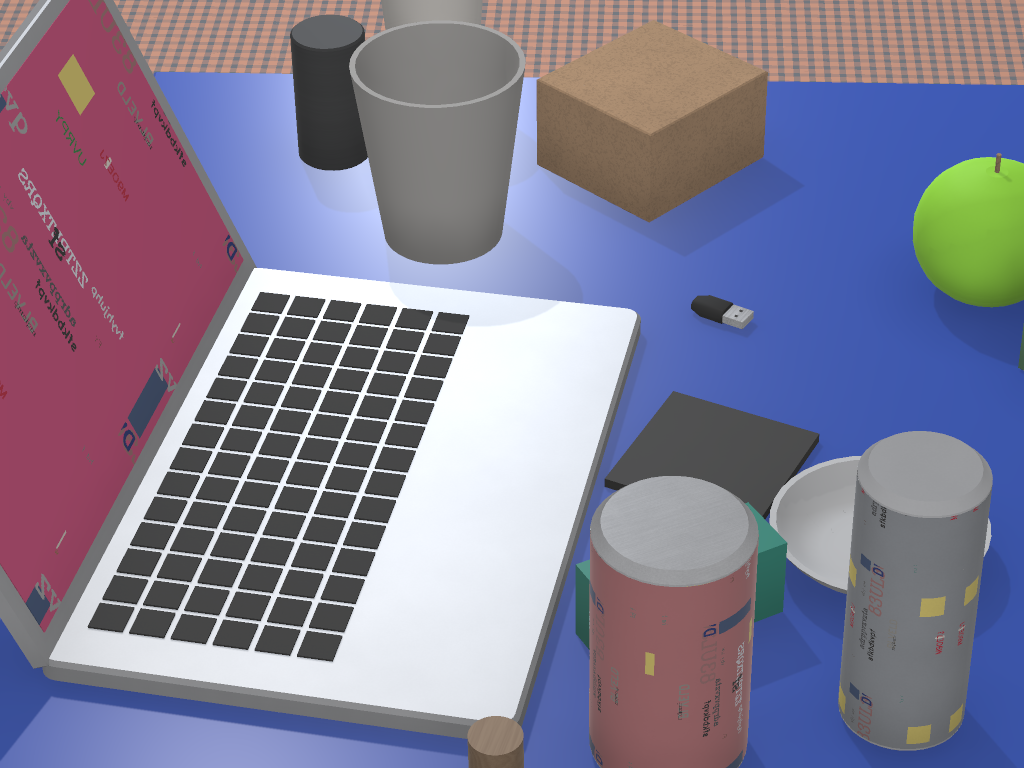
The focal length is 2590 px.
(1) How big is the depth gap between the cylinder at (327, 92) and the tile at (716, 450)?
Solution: 0.19 meters
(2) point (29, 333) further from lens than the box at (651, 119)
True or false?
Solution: False
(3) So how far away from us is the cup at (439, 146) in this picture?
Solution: 1.33 meters
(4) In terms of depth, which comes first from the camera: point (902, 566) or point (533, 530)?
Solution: Point (902, 566)
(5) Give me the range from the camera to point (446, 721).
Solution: 1.09 meters
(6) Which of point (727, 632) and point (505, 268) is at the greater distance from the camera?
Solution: Point (505, 268)
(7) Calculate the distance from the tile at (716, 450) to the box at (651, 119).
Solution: 0.23 meters
